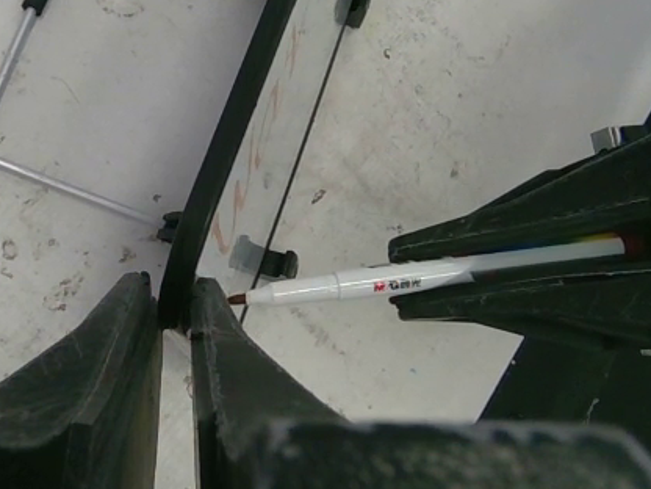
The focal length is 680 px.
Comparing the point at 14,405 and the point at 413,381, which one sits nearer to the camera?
the point at 14,405

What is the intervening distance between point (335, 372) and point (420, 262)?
0.527 ft

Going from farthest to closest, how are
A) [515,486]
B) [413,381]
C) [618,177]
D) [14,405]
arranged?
1. [413,381]
2. [618,177]
3. [14,405]
4. [515,486]

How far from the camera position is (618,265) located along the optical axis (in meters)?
0.211

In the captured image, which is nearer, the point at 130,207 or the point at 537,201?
the point at 537,201

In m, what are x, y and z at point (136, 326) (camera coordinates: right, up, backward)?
(-0.031, -0.014, -0.109)

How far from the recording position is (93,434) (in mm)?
65

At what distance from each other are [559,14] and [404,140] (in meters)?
0.166

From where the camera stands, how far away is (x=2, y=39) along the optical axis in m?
0.298

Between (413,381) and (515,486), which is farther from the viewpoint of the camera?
(413,381)

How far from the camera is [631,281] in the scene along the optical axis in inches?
8.06

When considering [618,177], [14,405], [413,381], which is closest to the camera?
[14,405]

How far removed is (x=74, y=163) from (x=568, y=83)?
13.31 inches

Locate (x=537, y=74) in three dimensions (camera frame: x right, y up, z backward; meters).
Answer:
(0.136, 0.112, -0.473)

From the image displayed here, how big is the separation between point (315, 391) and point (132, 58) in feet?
0.643

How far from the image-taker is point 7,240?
29.0 cm

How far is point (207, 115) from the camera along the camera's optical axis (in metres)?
0.347

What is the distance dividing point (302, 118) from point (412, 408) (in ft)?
0.560

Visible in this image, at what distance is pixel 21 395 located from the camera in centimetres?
7.7

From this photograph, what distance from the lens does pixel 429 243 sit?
22.4 centimetres

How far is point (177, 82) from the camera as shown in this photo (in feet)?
1.117

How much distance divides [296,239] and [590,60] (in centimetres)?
26.5

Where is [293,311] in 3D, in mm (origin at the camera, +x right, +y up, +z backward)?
(-18, -35, -361)
